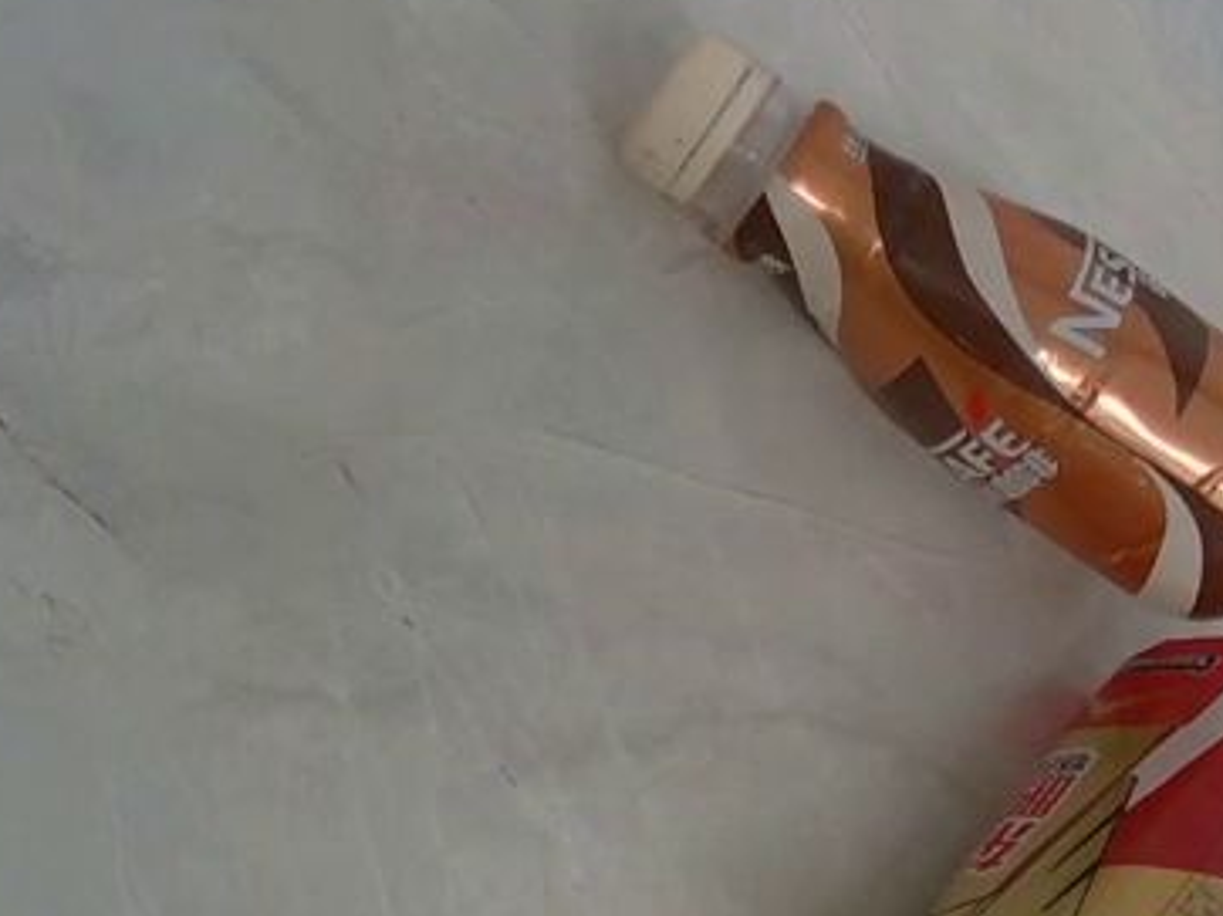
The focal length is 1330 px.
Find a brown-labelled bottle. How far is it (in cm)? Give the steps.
Pixel: (1065, 387)
Edges: (903, 426), (1057, 220)
Apparent span = sqrt((1057 - 903)**2 + (426 - 220)**2) = 257 px
Physical span ~ 5.2 cm
Distance from the camera = focal length * physical span / apparent span = 1330 * 5.2 / 257 = 26.9 cm
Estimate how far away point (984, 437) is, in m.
0.271
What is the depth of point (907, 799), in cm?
27.8
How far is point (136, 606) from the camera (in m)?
0.208
